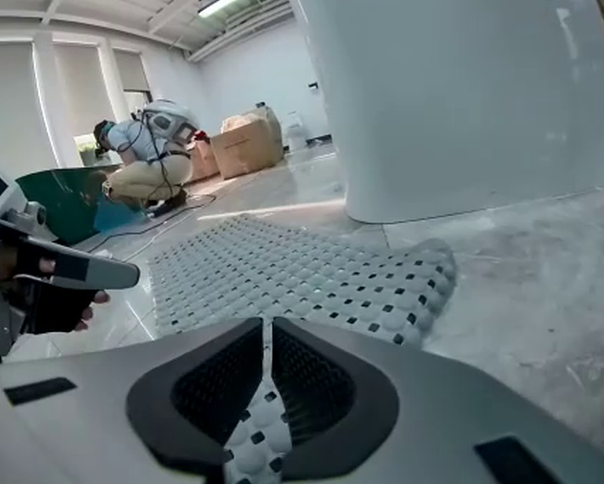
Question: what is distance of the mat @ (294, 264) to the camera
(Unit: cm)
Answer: approx. 38.0cm

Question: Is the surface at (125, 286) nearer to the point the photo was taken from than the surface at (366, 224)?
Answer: yes

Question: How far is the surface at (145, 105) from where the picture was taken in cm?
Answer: approx. 97.5cm

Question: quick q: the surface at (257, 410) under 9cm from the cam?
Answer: no

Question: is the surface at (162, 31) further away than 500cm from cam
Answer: no

